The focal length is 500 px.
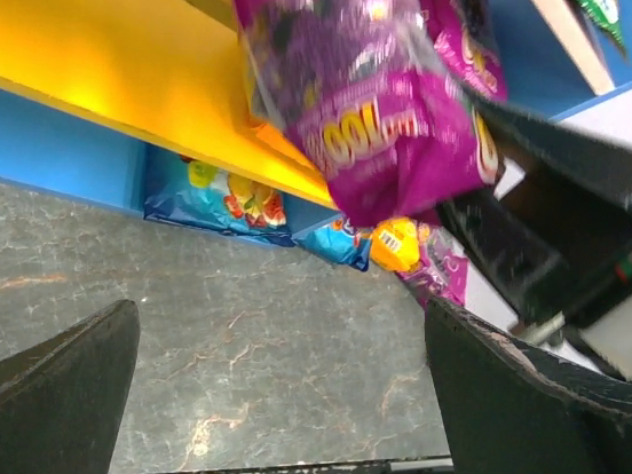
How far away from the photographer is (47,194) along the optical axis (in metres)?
0.440

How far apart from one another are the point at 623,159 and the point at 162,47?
35.4 centimetres

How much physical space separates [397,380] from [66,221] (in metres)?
0.532

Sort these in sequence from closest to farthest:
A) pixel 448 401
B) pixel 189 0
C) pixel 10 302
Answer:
pixel 448 401, pixel 189 0, pixel 10 302

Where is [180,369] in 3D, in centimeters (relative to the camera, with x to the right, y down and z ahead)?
(-13.7, 13.3, 48.7)

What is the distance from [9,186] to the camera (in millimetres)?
418

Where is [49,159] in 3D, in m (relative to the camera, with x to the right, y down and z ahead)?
(-0.248, -0.072, 0.445)

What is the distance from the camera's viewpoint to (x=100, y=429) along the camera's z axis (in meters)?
0.113

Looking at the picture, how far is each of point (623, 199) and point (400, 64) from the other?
0.086 metres

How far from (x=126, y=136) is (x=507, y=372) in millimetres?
497

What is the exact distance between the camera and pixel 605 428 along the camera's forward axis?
6.7 centimetres

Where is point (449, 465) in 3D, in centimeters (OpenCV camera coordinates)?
(21.3, 36.7, 79.6)

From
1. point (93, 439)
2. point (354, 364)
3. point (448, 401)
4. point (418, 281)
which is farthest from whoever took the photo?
point (418, 281)

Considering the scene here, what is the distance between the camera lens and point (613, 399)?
7.7 centimetres

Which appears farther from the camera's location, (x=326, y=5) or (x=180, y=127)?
(x=180, y=127)

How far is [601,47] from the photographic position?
1.289ft

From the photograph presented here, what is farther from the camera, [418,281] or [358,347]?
[418,281]

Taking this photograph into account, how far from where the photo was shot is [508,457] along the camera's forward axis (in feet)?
0.311

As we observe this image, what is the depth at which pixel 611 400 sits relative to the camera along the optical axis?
0.249 ft

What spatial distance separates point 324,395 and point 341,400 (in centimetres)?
3.4

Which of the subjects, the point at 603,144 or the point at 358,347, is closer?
the point at 603,144

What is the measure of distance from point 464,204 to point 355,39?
7.8 centimetres

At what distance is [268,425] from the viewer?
54.8cm
